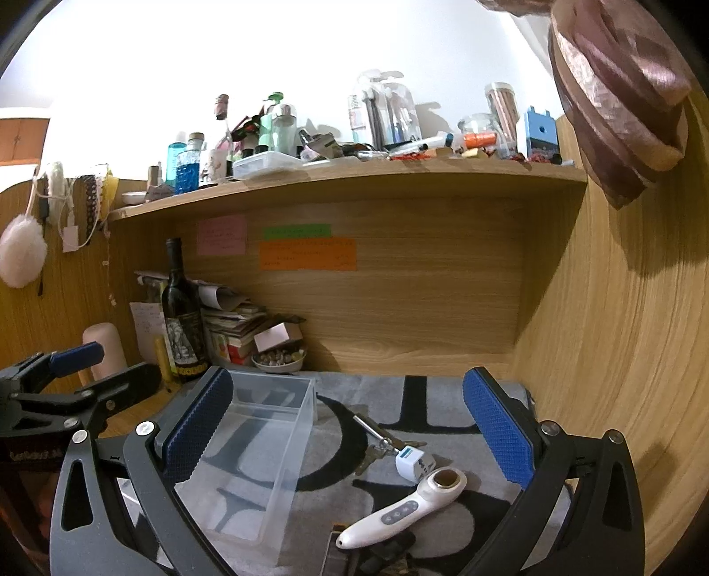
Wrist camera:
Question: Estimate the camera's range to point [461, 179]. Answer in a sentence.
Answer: Point [461, 179] appears at a camera distance of 27.0 centimeters.

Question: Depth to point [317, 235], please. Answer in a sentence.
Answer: Relative to the camera, point [317, 235] sits at a depth of 51.4 centimeters.

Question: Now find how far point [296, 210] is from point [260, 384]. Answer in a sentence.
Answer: The straight-line distance between point [260, 384] and point [296, 210] is 32.8 centimeters.

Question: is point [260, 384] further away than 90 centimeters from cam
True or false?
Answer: False.

